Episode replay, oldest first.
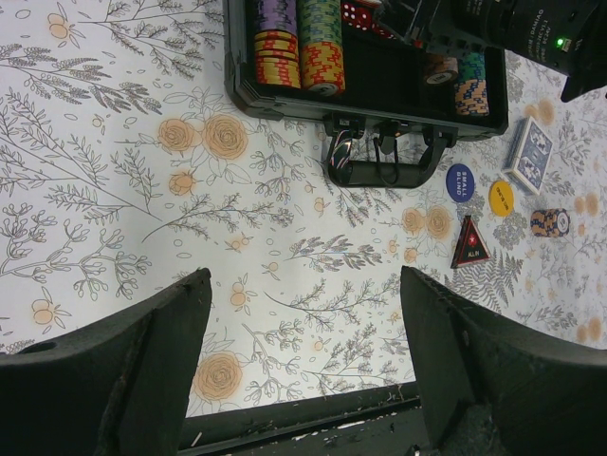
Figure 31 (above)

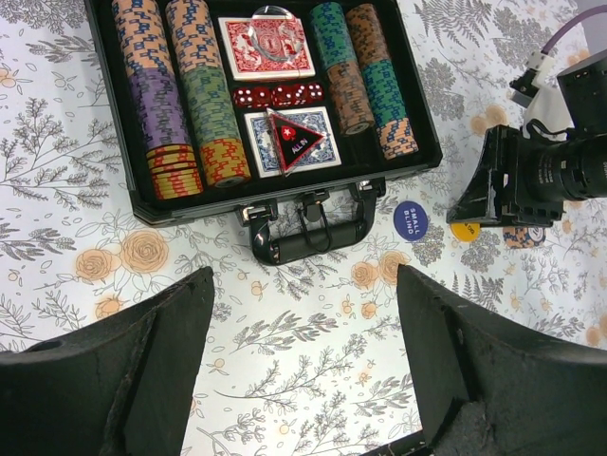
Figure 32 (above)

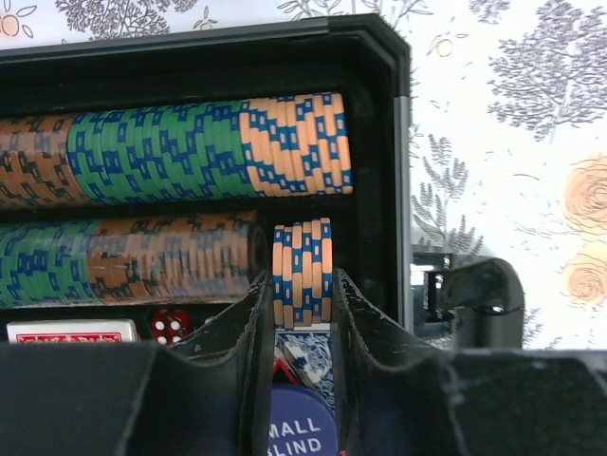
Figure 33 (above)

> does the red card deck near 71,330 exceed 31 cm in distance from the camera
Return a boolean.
false
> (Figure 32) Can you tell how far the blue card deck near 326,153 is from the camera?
about 38.3 cm
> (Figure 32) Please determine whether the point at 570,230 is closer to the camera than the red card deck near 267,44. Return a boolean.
false
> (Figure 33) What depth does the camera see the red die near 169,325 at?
about 17.4 cm
